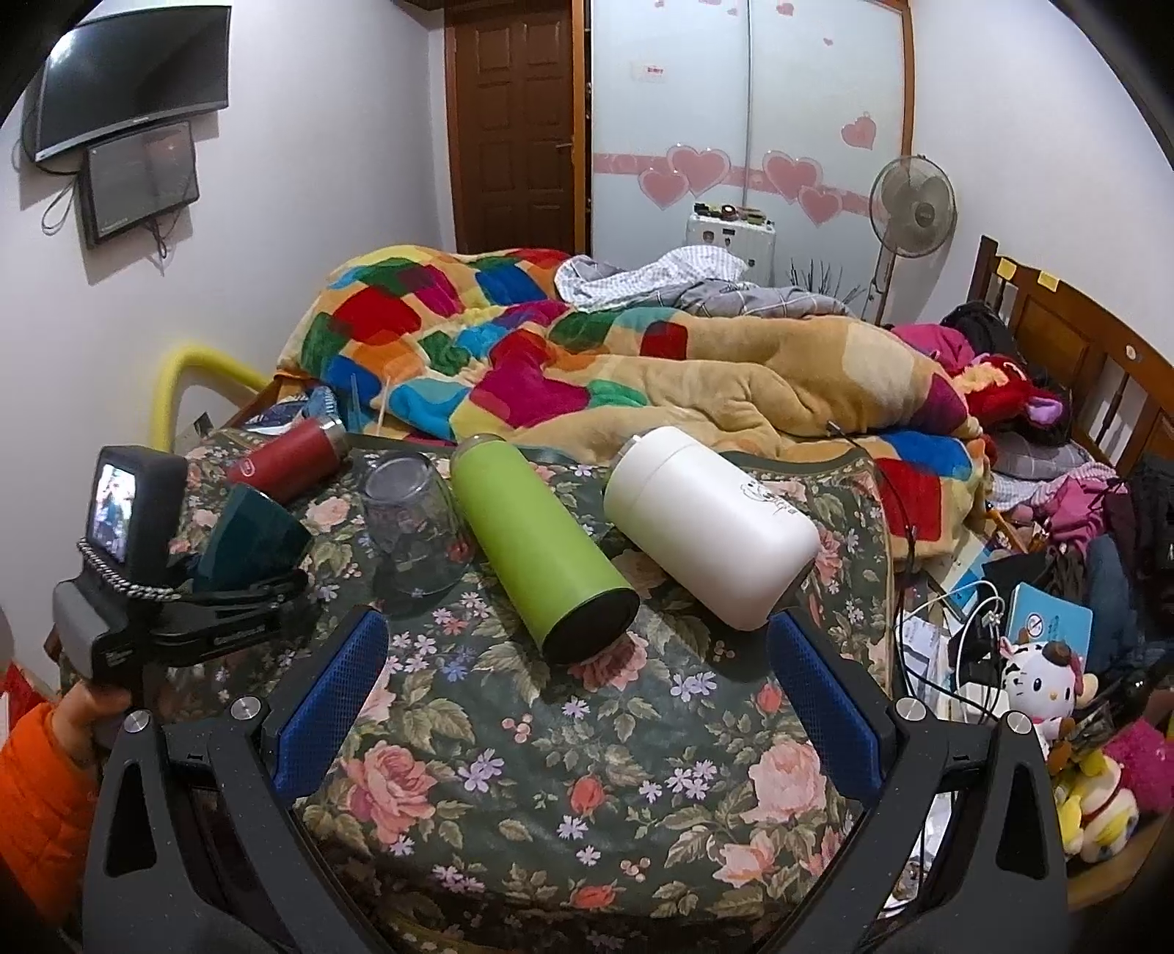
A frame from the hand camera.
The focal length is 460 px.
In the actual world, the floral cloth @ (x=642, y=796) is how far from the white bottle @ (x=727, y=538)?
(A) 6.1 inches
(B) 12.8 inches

A

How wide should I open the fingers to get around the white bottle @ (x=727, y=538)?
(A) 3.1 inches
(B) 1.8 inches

A

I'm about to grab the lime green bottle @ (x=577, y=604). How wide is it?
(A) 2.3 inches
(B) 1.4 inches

A

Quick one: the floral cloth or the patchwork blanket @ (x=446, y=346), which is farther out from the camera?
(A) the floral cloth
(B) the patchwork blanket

B

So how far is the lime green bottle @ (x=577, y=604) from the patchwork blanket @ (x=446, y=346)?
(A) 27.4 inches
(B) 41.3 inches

A

